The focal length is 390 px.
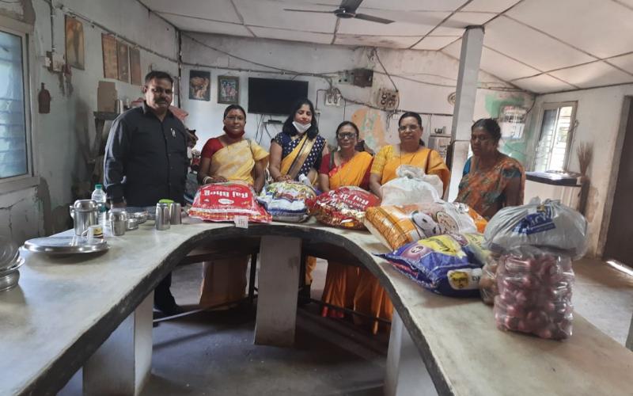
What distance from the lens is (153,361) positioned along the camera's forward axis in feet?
7.82

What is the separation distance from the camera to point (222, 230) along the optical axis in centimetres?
198

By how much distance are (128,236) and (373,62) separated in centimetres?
527

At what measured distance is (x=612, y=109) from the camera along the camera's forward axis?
16.1 ft

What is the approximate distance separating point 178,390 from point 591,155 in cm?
571

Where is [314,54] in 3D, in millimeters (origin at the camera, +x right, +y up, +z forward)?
(-31, 2258, 6074)

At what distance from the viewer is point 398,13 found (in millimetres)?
4176

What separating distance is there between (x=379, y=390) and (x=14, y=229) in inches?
100

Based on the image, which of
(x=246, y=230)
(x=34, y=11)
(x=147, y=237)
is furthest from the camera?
(x=34, y=11)

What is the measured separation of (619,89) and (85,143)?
596 centimetres

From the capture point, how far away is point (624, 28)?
11.4 feet

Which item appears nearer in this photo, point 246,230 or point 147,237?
point 147,237

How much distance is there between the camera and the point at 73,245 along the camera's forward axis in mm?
1376

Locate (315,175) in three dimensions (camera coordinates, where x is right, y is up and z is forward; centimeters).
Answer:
(-1, 17, 299)

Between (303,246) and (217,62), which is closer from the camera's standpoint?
(303,246)

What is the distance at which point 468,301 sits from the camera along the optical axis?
1.23 meters

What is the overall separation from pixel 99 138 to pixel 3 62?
3.16 ft

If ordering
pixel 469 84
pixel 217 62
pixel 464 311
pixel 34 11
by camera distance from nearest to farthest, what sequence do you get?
pixel 464 311 < pixel 34 11 < pixel 469 84 < pixel 217 62

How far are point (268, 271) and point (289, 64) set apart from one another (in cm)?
434

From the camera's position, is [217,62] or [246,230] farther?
[217,62]

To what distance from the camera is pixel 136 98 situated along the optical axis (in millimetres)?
4230

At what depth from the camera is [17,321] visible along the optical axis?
0.94 meters

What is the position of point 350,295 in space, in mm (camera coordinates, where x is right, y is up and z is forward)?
(265, -771, 3047)
